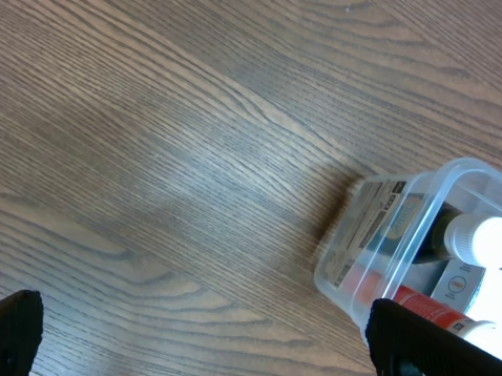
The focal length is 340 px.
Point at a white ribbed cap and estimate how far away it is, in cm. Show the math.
Location: (481, 241)
Edge pixels: (477, 264), (487, 215)
Size in pixels = √((487 - 477)² + (264 - 215)²) = 50 px
Actual size ≈ 2.8 cm
Distance from the camera = focal length × actual size / size in pixels = 340 × 2.8 / 50 = 19.0 cm
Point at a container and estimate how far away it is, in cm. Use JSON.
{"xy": [372, 242], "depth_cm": 23.1}
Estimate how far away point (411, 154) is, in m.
0.305
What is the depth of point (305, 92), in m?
0.287
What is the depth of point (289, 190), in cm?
29.0
